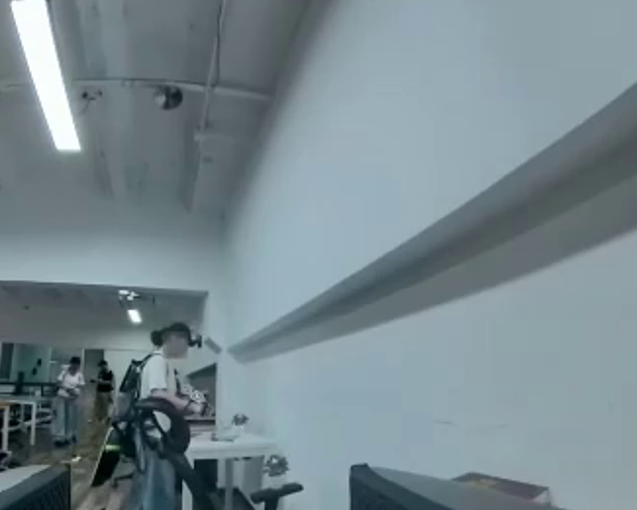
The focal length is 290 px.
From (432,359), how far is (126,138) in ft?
8.771

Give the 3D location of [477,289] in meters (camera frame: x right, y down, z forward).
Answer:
(0.437, 0.077, 0.833)

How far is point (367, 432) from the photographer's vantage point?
1.048 meters

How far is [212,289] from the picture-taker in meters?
2.770

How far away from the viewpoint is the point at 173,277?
261.0cm

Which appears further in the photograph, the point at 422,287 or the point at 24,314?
the point at 24,314

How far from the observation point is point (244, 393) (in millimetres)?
2379

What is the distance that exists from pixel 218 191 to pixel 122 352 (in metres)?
2.785

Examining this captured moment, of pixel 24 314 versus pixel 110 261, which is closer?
pixel 110 261

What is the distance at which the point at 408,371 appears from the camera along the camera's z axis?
0.970 meters

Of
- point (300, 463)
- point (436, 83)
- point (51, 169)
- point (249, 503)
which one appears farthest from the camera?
point (51, 169)

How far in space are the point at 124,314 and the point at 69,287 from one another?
5.627 ft

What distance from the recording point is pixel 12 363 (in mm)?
2548

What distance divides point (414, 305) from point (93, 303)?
4.322m

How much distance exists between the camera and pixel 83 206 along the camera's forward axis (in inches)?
96.21

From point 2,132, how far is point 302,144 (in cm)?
265.9

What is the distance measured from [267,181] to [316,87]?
0.732 meters

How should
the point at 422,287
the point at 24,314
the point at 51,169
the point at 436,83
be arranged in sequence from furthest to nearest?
the point at 24,314, the point at 51,169, the point at 422,287, the point at 436,83

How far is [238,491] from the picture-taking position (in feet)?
6.297

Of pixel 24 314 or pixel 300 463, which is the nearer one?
pixel 300 463

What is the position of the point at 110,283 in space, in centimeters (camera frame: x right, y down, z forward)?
(-186.9, 19.3, 226.9)

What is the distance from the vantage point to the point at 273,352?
1.976 m

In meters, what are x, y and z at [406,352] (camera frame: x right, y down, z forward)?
(0.306, 0.309, 1.000)
